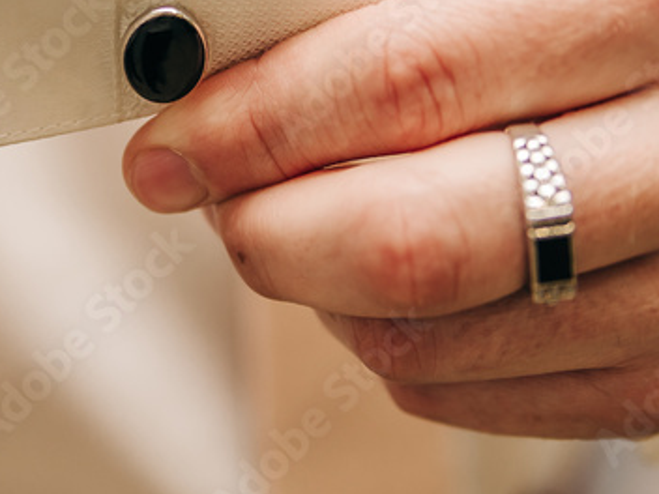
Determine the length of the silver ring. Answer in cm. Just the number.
2.2

